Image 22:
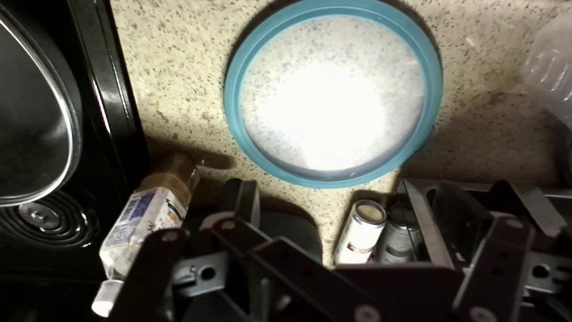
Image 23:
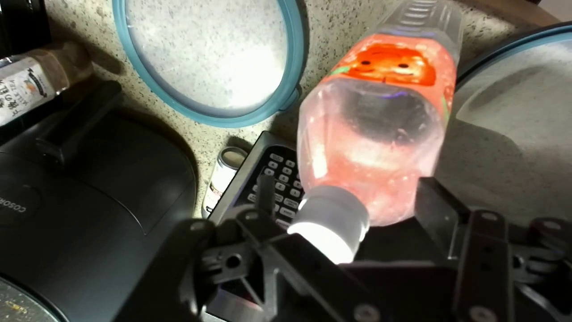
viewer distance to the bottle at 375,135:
0.171 metres
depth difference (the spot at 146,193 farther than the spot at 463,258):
0.369 metres
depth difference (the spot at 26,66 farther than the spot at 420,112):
0.241 metres
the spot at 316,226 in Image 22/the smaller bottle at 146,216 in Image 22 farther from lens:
the spot at 316,226 in Image 22
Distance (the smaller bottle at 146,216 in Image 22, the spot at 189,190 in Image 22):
0.082 metres
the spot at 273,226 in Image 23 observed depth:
0.113 metres
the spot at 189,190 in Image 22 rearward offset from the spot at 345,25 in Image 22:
0.084 metres
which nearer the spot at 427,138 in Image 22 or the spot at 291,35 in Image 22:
the spot at 291,35 in Image 22
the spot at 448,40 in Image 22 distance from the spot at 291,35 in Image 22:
0.170 metres
